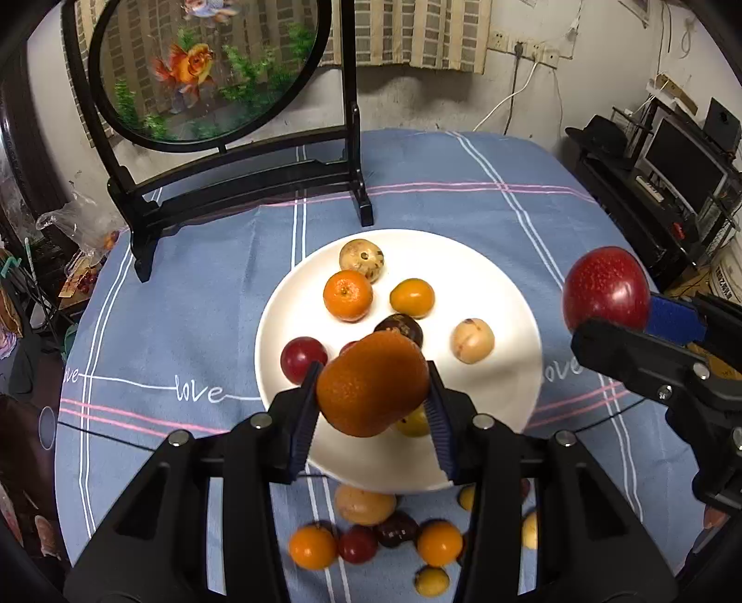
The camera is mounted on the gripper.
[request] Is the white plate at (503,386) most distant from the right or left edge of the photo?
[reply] left
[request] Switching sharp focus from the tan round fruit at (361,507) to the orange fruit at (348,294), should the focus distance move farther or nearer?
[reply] farther
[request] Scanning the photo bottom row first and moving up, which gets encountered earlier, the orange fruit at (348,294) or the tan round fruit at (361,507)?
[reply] the tan round fruit
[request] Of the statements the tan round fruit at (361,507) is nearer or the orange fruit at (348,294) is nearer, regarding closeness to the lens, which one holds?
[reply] the tan round fruit is nearer
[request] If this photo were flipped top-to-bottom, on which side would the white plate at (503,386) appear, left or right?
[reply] right
